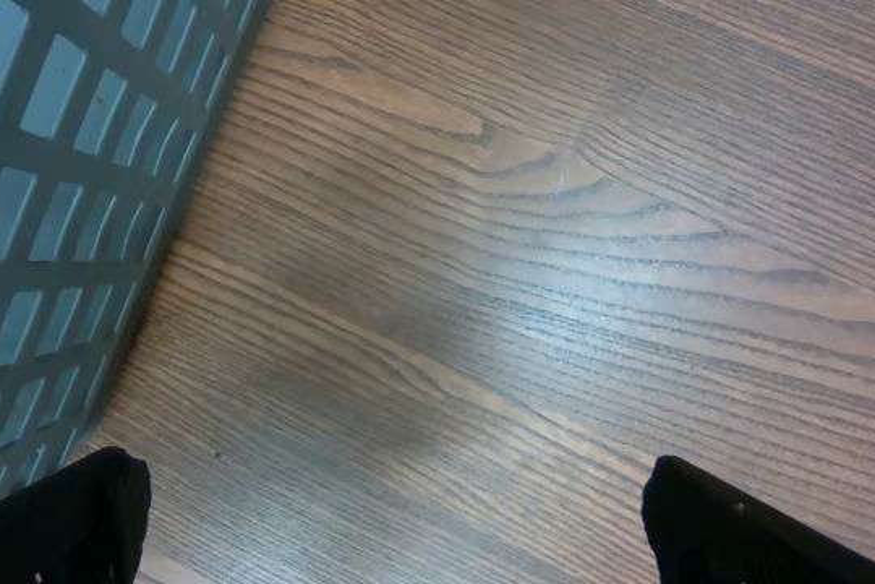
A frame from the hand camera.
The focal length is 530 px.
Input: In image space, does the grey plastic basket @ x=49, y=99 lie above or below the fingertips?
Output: above
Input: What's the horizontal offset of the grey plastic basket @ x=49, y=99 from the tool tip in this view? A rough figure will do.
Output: left: 9 cm
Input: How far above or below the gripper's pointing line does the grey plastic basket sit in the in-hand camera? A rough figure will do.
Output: up: 6 cm
